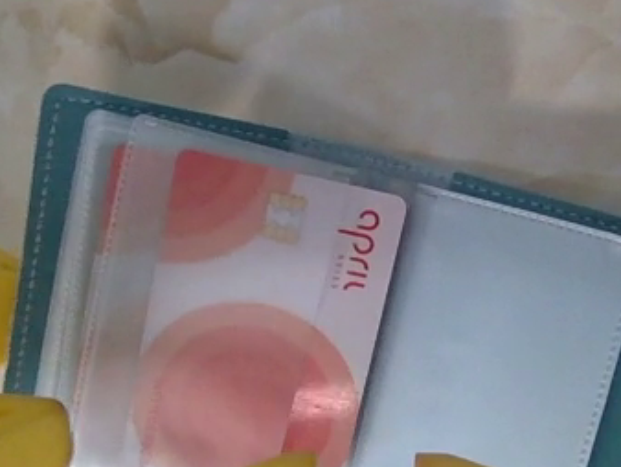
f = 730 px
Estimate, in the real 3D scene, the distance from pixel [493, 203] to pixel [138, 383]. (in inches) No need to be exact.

Around 4 inches.

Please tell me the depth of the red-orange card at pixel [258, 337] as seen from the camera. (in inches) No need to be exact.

Around 7 inches.

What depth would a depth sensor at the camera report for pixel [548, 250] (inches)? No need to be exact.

Around 6 inches.

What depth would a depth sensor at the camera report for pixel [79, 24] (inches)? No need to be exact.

Around 9 inches.

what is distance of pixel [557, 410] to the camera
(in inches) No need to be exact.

Around 6 inches.

